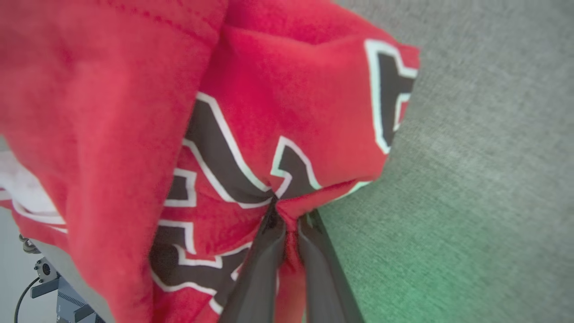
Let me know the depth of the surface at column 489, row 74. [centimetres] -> 7.7 cm
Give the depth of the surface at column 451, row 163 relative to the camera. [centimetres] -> 8.0 cm
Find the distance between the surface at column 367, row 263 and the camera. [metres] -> 0.089 m
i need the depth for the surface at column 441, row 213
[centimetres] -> 8.2 cm
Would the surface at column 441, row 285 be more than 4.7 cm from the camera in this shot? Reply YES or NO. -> YES
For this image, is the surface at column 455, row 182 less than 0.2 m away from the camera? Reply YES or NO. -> YES
